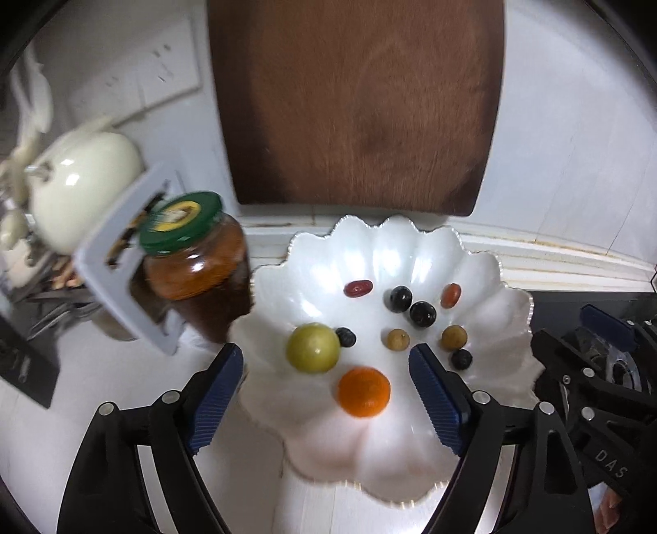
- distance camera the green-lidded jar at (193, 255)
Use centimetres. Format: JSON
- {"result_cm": 17.9}
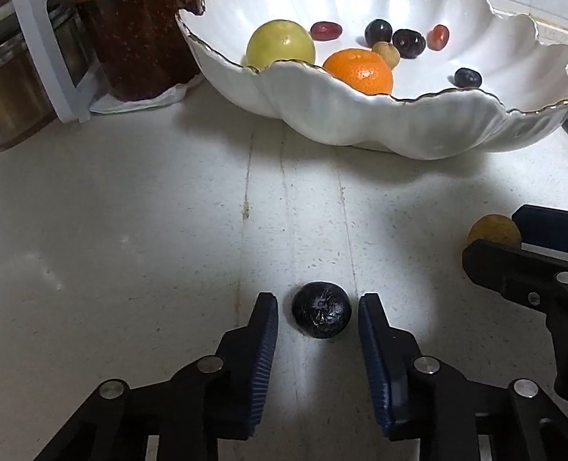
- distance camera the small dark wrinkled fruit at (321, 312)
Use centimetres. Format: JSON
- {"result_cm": 11.8}
